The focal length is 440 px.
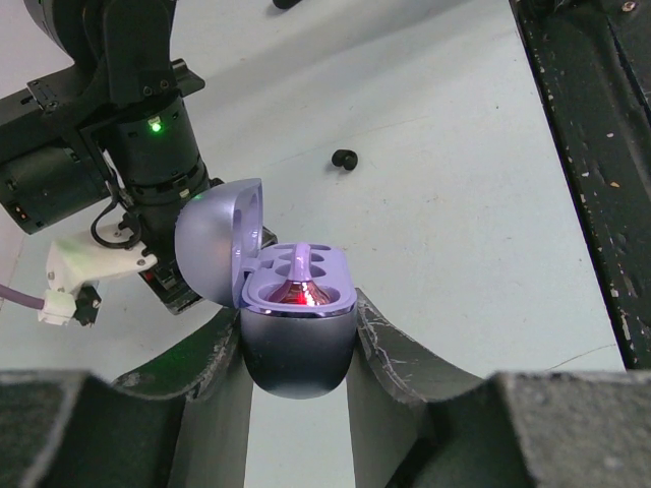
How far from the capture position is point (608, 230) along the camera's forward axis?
318 millimetres

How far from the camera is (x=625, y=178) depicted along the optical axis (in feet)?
1.076

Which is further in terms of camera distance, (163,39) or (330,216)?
(330,216)

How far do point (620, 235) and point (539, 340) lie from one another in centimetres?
9.4

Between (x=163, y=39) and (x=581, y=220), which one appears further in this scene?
(x=581, y=220)

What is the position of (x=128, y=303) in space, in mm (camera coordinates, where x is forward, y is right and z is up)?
(490, -226, -68)

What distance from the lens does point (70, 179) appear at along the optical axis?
0.241m

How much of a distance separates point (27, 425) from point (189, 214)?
7.3 centimetres

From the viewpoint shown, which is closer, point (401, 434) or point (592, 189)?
point (401, 434)

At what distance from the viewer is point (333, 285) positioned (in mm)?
109

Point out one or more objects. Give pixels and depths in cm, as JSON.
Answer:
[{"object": "charging case", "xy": [296, 351], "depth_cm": 9.6}]

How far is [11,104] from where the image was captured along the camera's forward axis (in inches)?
9.01

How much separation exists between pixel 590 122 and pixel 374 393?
35.7 centimetres

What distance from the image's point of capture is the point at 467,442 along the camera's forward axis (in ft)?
0.156

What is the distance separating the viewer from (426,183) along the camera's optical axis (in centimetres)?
39.9

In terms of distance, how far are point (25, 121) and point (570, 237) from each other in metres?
0.359

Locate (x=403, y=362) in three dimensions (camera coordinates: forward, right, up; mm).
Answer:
(85, 15, -23)

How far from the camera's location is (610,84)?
14.31 inches
